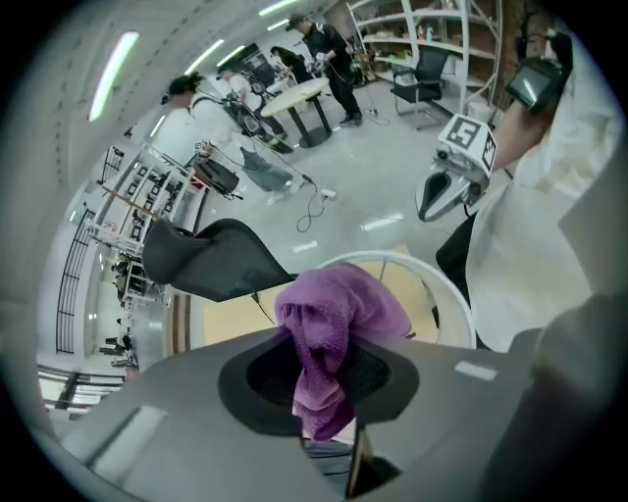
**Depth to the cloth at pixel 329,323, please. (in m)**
0.08m

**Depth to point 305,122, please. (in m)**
2.15m

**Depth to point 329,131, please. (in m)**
1.83m

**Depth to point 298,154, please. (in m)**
2.00m

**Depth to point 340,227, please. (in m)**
1.41m

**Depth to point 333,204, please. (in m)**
1.51m

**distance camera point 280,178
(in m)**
1.82m

